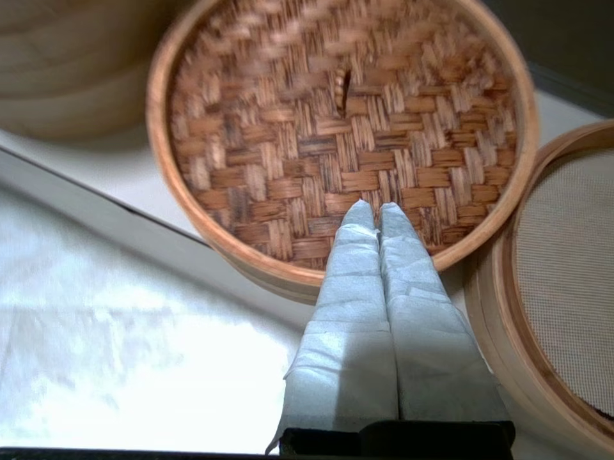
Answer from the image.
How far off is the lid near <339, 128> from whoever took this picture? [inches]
It's roughly 11.1 in from the lens.
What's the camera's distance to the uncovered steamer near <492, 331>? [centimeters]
I'd say 29.0 cm.
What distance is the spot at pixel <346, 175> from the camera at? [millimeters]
274 mm, roughly.
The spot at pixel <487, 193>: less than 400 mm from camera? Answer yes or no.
yes
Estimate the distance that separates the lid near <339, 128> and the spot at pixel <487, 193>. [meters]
The distance is about 0.108 m.
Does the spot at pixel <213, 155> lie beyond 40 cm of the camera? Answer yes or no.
no
